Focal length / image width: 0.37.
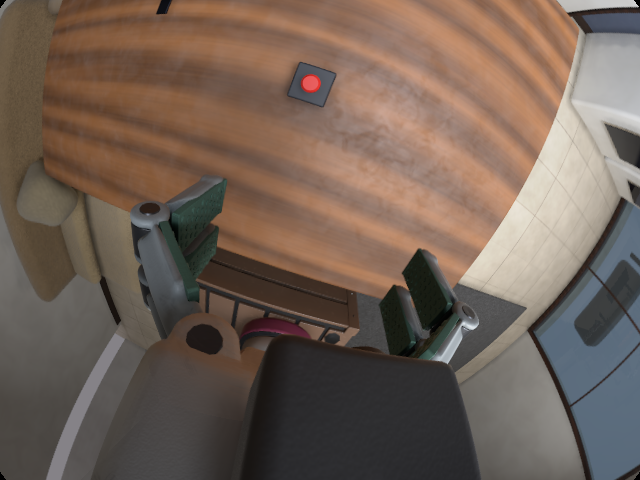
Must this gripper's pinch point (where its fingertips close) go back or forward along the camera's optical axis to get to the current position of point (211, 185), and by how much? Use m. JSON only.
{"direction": "back", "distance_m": 0.034}

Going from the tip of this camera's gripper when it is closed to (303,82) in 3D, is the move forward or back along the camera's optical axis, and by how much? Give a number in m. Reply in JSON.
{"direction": "forward", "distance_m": 0.146}

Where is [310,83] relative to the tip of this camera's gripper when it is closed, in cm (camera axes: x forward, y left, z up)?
(14.7, 0.9, 22.4)

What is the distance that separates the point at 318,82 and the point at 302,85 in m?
0.023

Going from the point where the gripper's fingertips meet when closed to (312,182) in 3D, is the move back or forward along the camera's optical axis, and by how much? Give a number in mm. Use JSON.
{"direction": "forward", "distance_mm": 267}

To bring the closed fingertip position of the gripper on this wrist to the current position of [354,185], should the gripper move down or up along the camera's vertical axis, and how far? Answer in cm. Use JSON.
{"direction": "up", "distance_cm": 10.0}

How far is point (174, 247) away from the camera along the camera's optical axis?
2.49 inches

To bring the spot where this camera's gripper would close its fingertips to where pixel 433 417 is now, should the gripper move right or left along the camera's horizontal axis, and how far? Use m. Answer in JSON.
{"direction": "right", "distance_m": 0.019}

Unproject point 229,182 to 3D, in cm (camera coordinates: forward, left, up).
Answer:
(40.7, 16.6, 10.5)

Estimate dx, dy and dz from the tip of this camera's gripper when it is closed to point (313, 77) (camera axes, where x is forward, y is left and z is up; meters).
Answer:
(0.142, 0.005, 0.232)

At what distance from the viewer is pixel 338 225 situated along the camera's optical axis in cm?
44.5

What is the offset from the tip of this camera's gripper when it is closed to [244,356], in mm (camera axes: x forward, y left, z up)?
(-88, 13, -21)

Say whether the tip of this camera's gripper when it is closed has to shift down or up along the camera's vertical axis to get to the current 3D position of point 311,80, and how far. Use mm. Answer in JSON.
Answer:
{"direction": "up", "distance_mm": 228}

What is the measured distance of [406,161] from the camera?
1.221 feet

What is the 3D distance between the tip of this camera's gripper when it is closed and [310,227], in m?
0.315

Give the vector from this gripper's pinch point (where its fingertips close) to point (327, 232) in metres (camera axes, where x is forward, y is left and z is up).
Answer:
(0.318, -0.018, 0.020)

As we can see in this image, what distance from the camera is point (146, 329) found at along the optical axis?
2.189 m

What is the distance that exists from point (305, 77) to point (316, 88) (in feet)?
0.075

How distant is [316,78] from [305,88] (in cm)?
2.1

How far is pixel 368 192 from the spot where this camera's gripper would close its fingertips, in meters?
0.299
